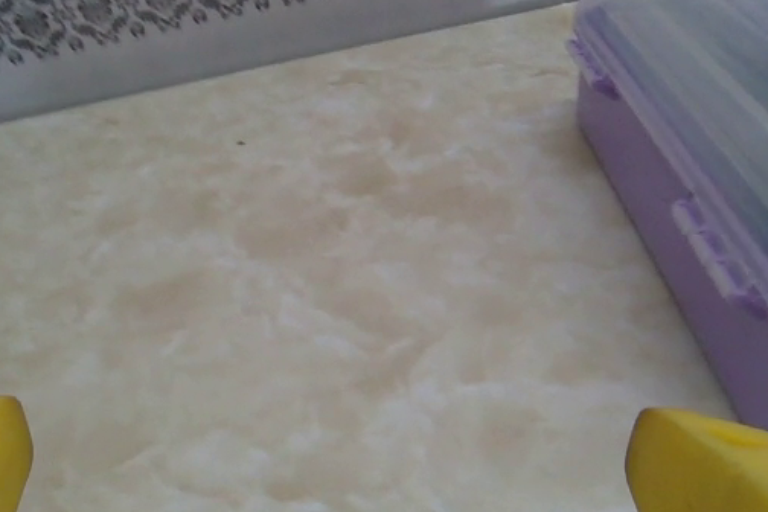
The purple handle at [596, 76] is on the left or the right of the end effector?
right
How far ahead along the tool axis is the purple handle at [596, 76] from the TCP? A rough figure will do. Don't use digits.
two hundred forty-eight millimetres
